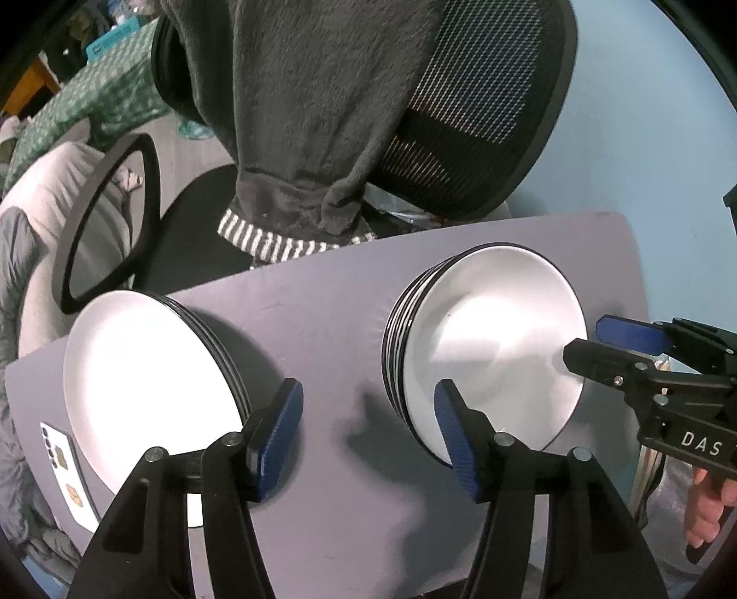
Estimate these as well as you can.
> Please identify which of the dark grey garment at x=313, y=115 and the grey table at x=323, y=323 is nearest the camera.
the grey table
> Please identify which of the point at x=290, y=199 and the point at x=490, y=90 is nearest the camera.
the point at x=490, y=90
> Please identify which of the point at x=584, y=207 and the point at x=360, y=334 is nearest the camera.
the point at x=360, y=334
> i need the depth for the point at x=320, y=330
about 180 mm
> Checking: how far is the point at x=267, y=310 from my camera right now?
about 175 mm
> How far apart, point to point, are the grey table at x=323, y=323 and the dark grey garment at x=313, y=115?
about 208 mm
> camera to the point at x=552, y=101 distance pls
about 125 mm
